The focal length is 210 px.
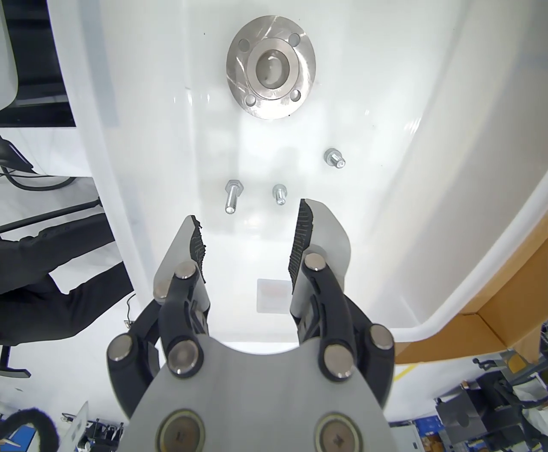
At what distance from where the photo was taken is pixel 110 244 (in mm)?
1077

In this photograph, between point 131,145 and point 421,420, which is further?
point 421,420

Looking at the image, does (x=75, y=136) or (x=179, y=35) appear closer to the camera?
(x=179, y=35)

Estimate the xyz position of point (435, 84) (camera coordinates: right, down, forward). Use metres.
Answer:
(0.125, -0.097, 0.133)

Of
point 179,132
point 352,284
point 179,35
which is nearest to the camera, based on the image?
point 179,35

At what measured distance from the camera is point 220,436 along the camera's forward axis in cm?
4.4

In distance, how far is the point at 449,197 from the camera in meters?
0.18

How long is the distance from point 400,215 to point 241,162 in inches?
6.47

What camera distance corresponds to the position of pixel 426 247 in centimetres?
20.5

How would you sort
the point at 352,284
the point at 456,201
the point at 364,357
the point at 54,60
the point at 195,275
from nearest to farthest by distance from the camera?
the point at 364,357 → the point at 195,275 → the point at 456,201 → the point at 352,284 → the point at 54,60

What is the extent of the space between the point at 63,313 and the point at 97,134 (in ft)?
3.15

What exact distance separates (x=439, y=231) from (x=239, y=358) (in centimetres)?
22.8

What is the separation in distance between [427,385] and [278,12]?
14.448ft

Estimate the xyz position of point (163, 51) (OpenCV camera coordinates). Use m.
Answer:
(-0.062, -0.107, 0.125)

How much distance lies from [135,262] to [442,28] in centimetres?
23.0

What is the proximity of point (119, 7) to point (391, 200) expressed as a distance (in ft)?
0.81

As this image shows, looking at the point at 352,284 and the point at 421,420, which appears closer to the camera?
the point at 352,284

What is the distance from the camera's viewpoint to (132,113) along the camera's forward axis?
0.15 m

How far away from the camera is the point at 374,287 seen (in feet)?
0.86

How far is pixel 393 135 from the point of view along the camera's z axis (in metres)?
0.15

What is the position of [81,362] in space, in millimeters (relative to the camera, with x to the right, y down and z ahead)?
(-1817, 1451, 1981)

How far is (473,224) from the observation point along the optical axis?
6.17 inches

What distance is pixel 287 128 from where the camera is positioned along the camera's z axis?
151mm
